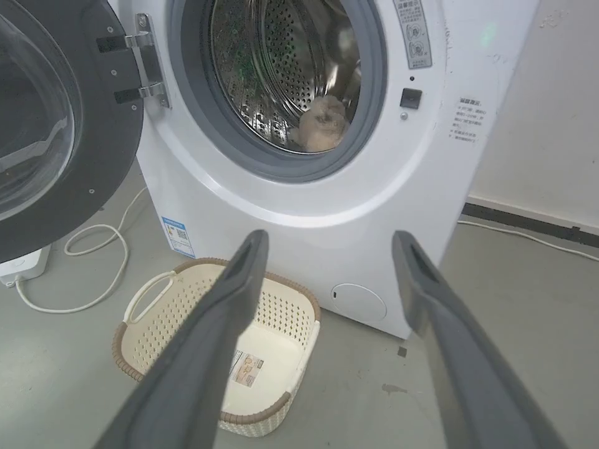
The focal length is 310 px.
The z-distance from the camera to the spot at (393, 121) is 381 mm.
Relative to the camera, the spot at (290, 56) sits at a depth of 778 mm.
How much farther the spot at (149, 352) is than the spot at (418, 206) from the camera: 140 mm.
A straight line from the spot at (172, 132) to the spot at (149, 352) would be 397 mm long.
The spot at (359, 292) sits 574 mm from the camera.
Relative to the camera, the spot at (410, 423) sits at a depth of 513 mm.
